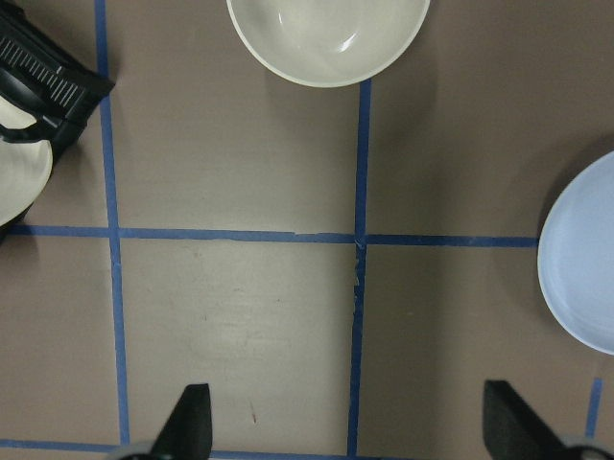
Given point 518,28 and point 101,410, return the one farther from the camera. point 101,410
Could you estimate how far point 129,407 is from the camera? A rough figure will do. ~19 inches
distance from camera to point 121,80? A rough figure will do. ~16 inches
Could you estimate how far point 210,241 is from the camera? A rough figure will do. ~17 inches
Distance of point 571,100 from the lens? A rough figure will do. ~16 inches
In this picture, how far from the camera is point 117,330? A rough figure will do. ~18 inches
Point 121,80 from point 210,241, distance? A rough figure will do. ~7 inches
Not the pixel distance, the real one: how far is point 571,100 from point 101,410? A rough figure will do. ~22 inches
